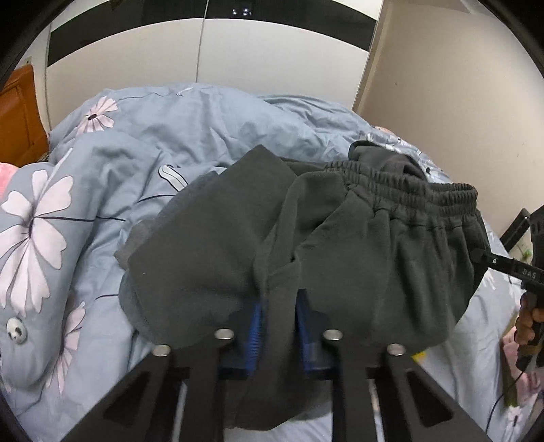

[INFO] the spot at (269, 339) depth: 9.4 cm
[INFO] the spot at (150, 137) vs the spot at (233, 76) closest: The spot at (150, 137)
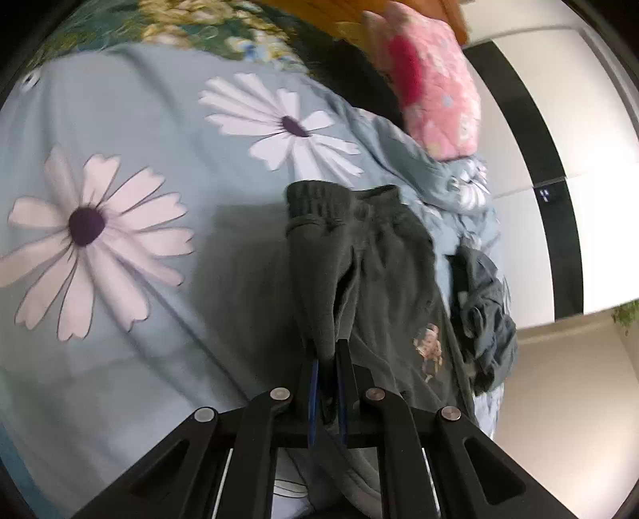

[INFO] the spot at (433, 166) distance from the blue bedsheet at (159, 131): 43.3 cm
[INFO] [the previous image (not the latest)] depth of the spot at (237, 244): 13.7 cm
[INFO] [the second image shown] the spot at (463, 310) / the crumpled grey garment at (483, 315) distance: 5.0 cm
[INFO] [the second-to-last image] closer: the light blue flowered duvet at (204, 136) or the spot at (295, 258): The spot at (295, 258)
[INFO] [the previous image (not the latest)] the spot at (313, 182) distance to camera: 17.1 cm
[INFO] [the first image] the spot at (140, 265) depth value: 12.4 cm
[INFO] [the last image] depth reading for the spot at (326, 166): 30.8 cm
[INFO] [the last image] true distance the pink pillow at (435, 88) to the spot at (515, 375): 309.0 cm
